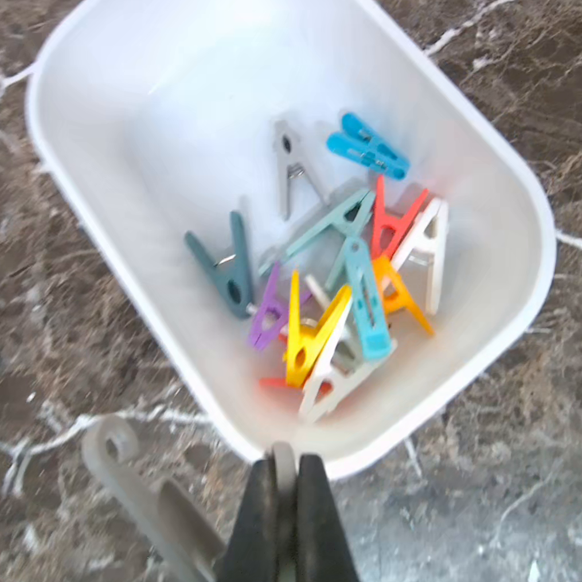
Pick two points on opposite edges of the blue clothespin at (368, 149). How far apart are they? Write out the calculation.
Real span ≈ 4.4 cm
Edge pixels: (342, 132), (406, 174)
Apparent span = √((406 - 342)² + (174 - 132)²) = 77 px
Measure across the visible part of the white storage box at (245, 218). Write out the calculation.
Real span ≈ 16.3 cm
Edge pixels: (139, 310), (428, 60)
Apparent span = √((428 - 139)² + (310 - 60)²) = 382 px
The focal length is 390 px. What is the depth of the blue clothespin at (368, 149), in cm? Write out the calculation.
Distance = focal length · real span / apparent span = 390 · 4.4 / 77 = 22.3 cm
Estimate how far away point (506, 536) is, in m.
0.200
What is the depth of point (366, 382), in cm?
20.7
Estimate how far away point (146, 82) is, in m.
0.247
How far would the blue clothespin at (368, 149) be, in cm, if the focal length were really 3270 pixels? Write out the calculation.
Distance = focal length · real span / apparent span = 3270 · 4.4 / 77 = 186.9 cm
